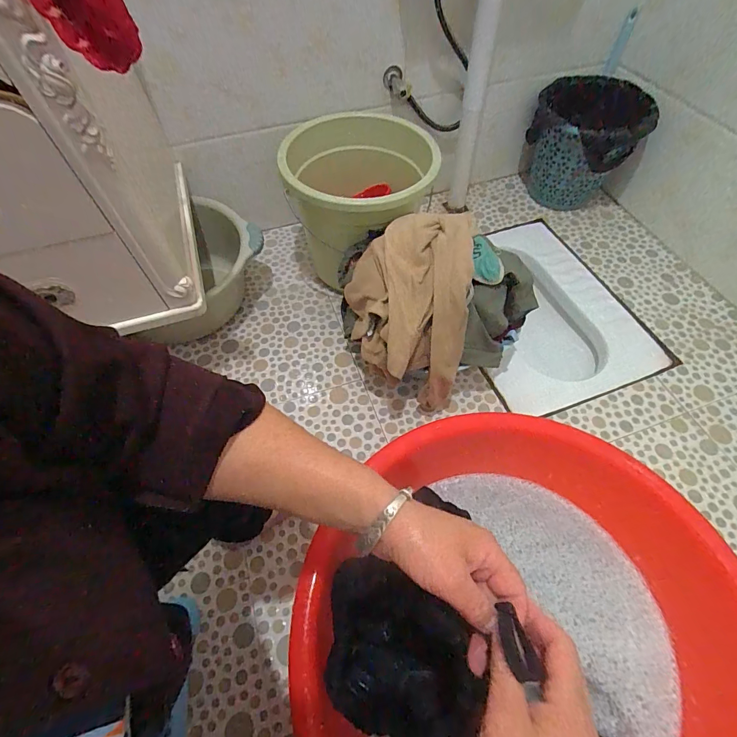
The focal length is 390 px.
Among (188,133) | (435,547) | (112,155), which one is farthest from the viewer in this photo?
(188,133)

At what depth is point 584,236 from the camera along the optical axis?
1058mm

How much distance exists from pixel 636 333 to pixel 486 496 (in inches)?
22.07

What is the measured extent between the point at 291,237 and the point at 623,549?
0.987 meters

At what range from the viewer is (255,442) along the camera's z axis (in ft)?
0.896

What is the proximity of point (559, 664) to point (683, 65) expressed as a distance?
1220 mm

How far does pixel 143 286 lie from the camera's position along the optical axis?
60.0cm

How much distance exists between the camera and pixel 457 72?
90.9 cm

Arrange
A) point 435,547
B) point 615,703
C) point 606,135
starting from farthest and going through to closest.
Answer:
point 606,135
point 615,703
point 435,547

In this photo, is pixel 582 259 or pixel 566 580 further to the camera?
pixel 582 259

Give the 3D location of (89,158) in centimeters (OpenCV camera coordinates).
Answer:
(-31.1, -23.4, 43.3)

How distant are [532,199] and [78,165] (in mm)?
1085

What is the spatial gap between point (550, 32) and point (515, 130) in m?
0.208

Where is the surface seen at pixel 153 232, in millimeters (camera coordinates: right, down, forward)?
(-298, -189, 539)

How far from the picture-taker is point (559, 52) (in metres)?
0.958

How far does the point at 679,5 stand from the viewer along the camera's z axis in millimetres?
853

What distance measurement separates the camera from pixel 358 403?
0.802 m

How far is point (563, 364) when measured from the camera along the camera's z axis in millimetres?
852

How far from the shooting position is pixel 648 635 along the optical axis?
1.776 ft

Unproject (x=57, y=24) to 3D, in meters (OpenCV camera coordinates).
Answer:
(-0.268, -0.296, 0.334)

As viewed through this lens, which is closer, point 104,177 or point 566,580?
point 104,177

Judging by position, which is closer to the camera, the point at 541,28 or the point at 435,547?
the point at 435,547

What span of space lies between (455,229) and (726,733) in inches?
28.91
